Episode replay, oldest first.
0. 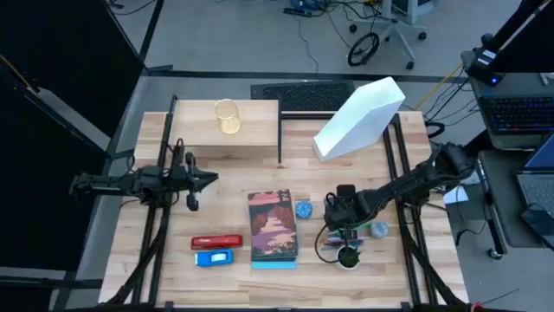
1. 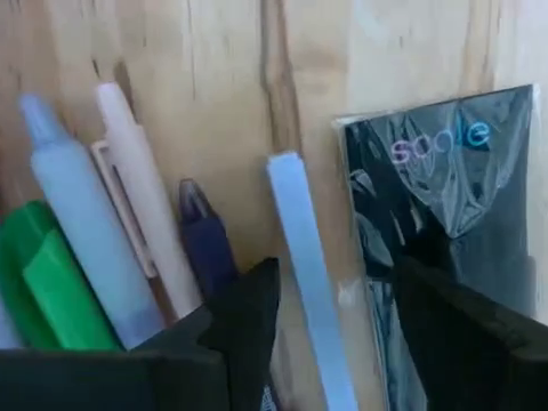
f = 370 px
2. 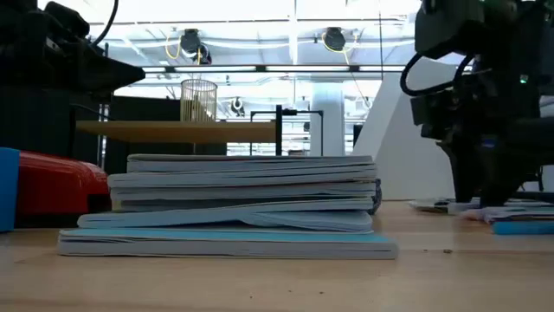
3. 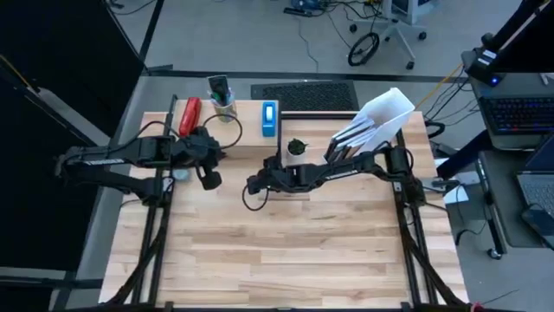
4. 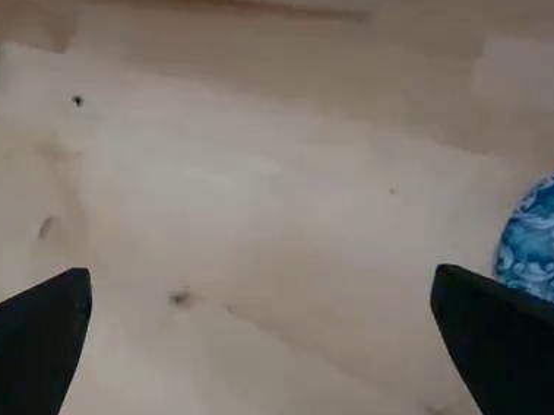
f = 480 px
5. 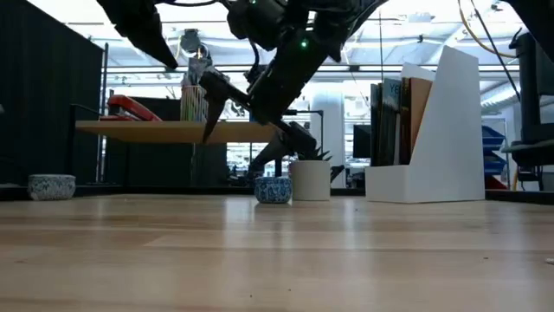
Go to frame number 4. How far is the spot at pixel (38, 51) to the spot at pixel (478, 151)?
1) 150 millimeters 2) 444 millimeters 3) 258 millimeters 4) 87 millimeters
3) 258 millimeters
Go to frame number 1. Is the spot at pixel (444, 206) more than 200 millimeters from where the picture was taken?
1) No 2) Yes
1) No
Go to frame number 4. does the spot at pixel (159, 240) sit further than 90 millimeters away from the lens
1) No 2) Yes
2) Yes
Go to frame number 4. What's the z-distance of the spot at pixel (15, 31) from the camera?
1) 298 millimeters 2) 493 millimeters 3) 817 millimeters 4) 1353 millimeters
1) 298 millimeters
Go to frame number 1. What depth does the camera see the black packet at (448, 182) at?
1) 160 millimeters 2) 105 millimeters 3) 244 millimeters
2) 105 millimeters
